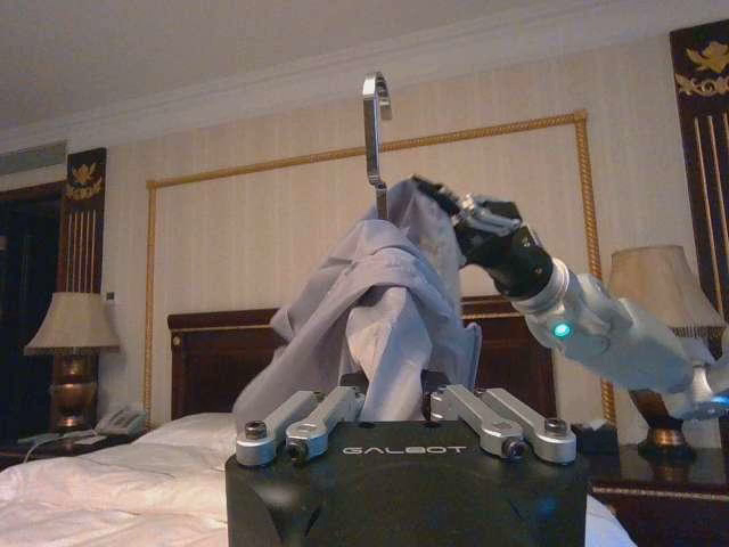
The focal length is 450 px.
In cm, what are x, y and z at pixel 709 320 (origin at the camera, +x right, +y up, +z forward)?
(110.4, -13.3, 143.2)

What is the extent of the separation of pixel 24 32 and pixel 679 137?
2982mm

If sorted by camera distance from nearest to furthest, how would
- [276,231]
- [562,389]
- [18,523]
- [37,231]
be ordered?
[18,523], [562,389], [276,231], [37,231]

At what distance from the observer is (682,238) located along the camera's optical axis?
5.950ft

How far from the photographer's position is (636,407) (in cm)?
161.7

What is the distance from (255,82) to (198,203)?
2.464 ft

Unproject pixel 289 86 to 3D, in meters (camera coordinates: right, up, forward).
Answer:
(-0.417, 1.058, 2.448)

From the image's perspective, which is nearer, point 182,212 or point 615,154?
point 615,154

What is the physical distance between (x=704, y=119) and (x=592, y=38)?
1.931 feet

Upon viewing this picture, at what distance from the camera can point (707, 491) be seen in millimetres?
1254

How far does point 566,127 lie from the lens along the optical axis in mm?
2003

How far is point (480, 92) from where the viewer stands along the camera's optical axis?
2.14 metres

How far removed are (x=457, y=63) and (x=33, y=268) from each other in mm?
3241

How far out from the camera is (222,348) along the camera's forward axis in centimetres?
234.1

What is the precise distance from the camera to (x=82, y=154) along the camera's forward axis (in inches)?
112.15

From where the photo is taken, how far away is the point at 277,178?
7.950ft

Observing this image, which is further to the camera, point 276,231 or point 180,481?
point 276,231
